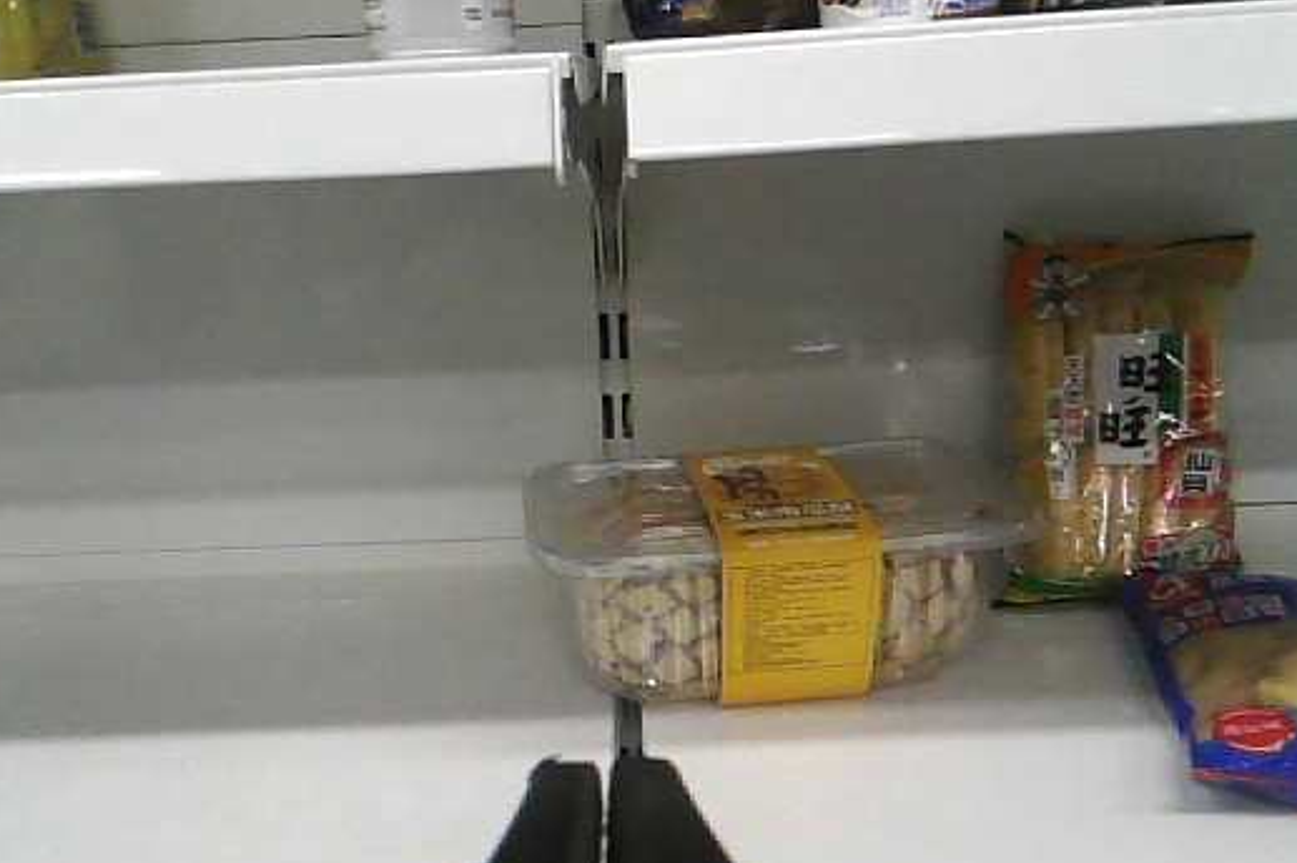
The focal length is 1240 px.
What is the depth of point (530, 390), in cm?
74.6
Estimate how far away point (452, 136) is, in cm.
37.5
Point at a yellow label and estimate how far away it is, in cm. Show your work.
Location: (799, 543)
Edges: (723, 579), (878, 566)
Size in the image = sqrt((878 - 723)^2 + (579 - 566)^2) = 156 px
True size ≈ 7.0 cm
Depth = focal length * true size / size in the image = 1240 * 7.0 / 156 = 55.6 cm
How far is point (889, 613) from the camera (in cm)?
58.0
